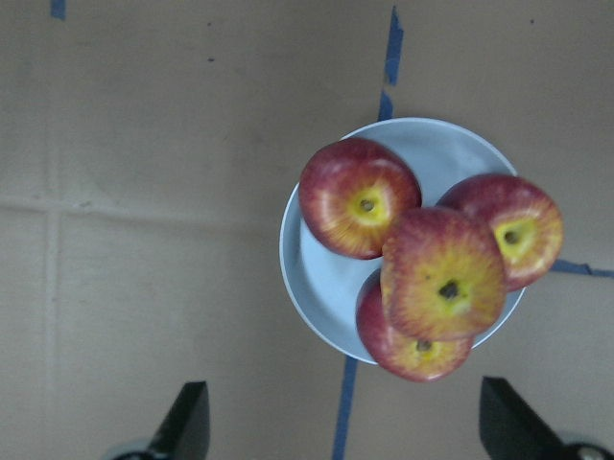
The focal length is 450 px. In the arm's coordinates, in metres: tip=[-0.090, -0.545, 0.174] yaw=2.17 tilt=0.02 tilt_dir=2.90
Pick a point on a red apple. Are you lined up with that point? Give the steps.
Red apple: at (355, 186)
Going straight down, the gripper lands at: (321, 283)
Gap right in the image ~ 0.019 m
Gap up in the image ~ 0.073 m
Image right, in the arm's axes = (cos(yaw), sin(yaw)) = (cos(2.17), sin(2.17)) = (-0.564, 0.826)
Image up, in the arm's axes = (-sin(yaw), cos(yaw)) = (-0.826, -0.564)
Move = gap right * image right + gap up * image up = 0.019 * (-0.564, 0.826) + 0.073 * (-0.826, -0.564) = (-0.071, -0.025) m
Goal = tip + move = (-0.090, -0.545) + (-0.071, -0.025) = (-0.161, -0.570) m
Length of the move = sqrt((-0.071)**2 + (-0.025)**2) = 0.075 m
Lined up (within 0.02 m)? 0.075 >= 0.02, so no
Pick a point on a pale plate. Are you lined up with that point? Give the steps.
Pale plate: at (444, 153)
Going straight down, the gripper lands at: (321, 283)
Gap right in the image ~ 0.091 m
Gap up in the image ~ 0.096 m
Image right, in the arm's axes = (cos(yaw), sin(yaw)) = (cos(2.17), sin(2.17)) = (-0.564, 0.826)
Image up, in the arm's axes = (-sin(yaw), cos(yaw)) = (-0.826, -0.564)
Move = gap right * image right + gap up * image up = 0.091 * (-0.564, 0.826) + 0.096 * (-0.826, -0.564) = (-0.131, 0.021) m
Goal = tip + move = (-0.090, -0.545) + (-0.131, 0.021) = (-0.221, -0.524) m
Length of the move = sqrt((-0.131)**2 + 0.021**2) = 0.133 m
Lined up (within 0.02 m)? 0.133 >= 0.02, so no
